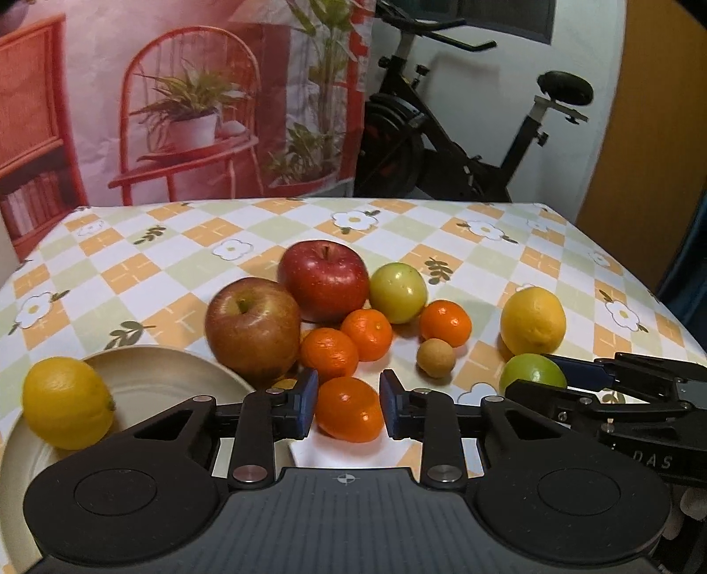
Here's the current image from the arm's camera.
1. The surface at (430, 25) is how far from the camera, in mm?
about 793 millimetres
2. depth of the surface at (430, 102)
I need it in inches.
about 54.9 inches
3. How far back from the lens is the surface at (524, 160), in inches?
about 49.6 inches
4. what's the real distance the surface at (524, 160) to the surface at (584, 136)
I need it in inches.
about 12.8 inches
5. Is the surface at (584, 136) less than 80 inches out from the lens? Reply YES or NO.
YES
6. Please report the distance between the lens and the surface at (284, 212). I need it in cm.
about 43.3 centimetres
